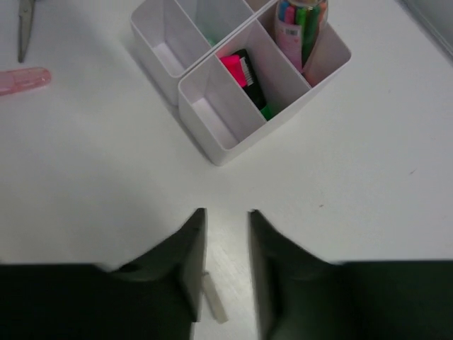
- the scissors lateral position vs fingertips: 25 cm left
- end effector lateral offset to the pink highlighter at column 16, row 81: 25 cm left
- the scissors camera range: 35 cm
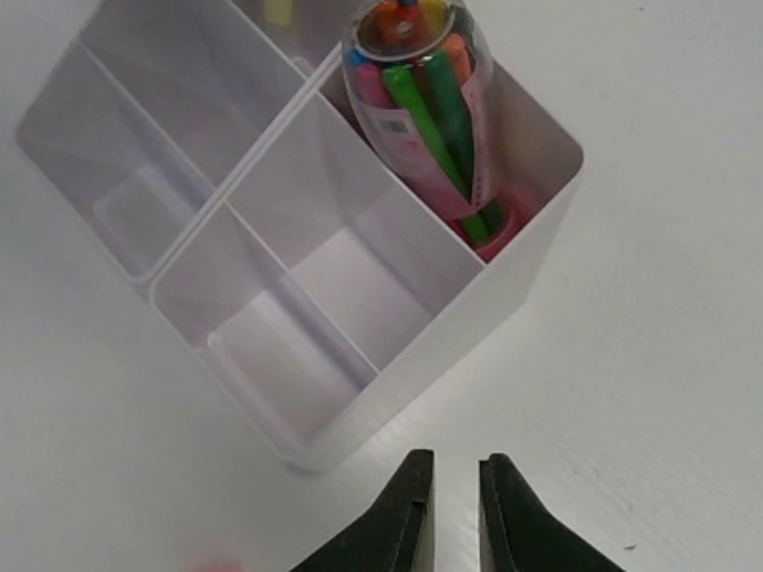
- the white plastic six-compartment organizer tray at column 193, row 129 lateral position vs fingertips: 14 cm left
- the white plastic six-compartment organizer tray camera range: 39 cm
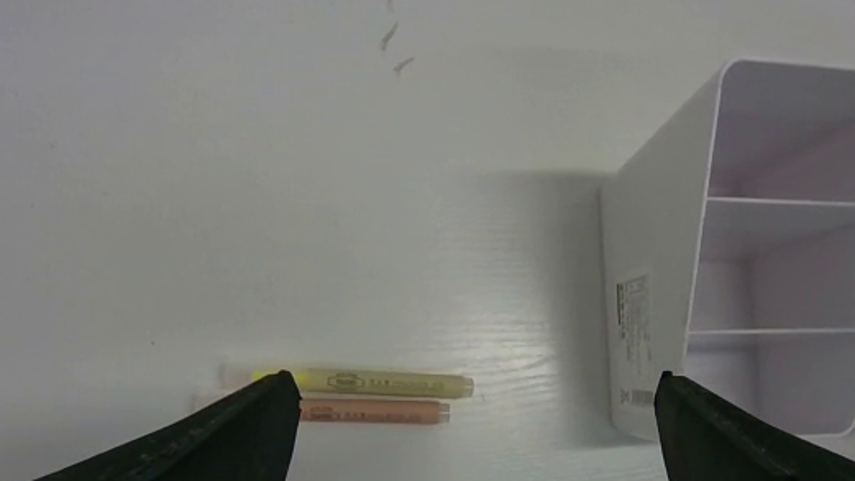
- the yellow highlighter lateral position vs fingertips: 8 cm left
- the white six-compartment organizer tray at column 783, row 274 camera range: 34 cm
